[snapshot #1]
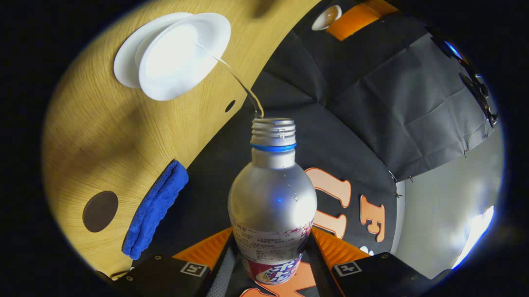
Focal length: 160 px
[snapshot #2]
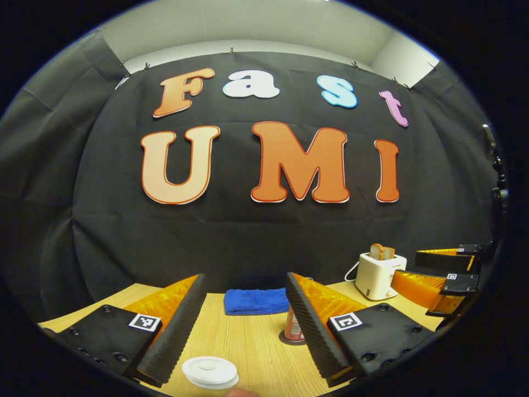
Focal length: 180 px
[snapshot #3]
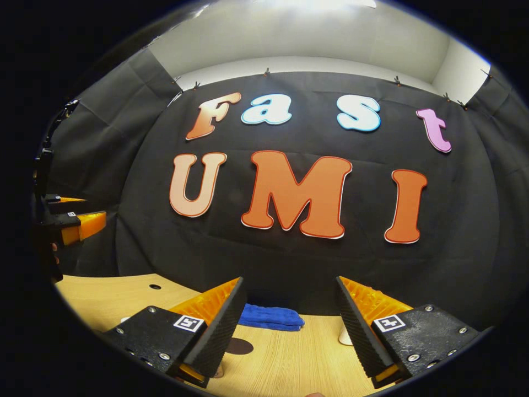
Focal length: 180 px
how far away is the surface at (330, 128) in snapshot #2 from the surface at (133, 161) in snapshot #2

around 79.1 cm

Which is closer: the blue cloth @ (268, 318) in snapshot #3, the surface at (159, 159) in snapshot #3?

the blue cloth @ (268, 318) in snapshot #3

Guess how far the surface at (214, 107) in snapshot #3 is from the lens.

around 78.6 cm

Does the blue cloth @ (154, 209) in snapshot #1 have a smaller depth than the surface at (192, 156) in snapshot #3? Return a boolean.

true

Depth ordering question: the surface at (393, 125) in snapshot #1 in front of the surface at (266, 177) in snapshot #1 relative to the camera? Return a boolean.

false

